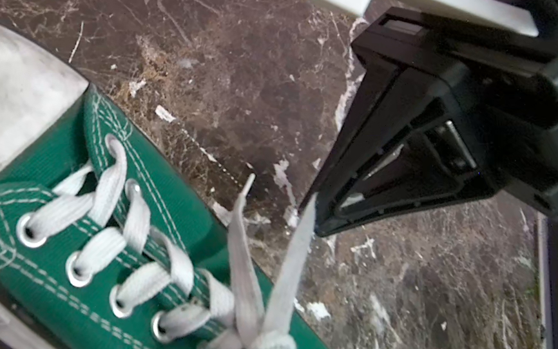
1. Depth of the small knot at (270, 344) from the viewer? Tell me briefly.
Approximately 5.4 inches.
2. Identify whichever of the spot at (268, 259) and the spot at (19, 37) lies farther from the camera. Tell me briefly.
It's the spot at (268, 259).
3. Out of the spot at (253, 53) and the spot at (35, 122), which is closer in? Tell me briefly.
Looks like the spot at (35, 122).
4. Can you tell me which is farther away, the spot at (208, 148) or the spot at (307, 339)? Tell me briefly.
The farther one is the spot at (208, 148).
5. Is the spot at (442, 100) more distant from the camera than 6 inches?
Yes
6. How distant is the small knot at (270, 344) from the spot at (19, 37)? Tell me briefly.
4.9 inches or so.
